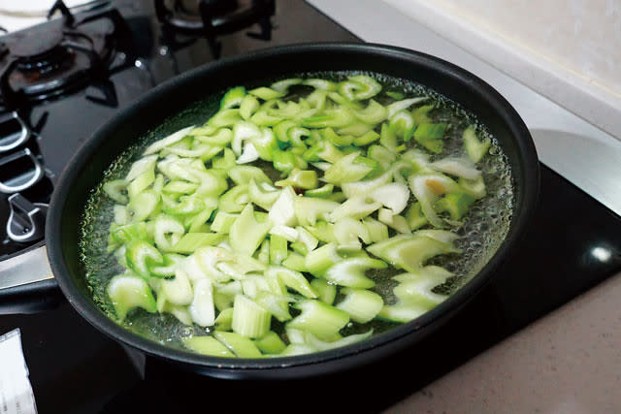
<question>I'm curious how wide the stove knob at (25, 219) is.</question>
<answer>3.4 centimetres</answer>
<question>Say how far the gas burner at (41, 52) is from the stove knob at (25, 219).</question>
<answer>19.4 centimetres</answer>
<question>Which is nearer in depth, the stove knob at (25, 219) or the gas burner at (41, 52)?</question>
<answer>The stove knob</answer>
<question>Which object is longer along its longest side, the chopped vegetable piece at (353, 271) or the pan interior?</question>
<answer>The pan interior</answer>
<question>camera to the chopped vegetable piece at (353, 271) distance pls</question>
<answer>50.5 centimetres</answer>
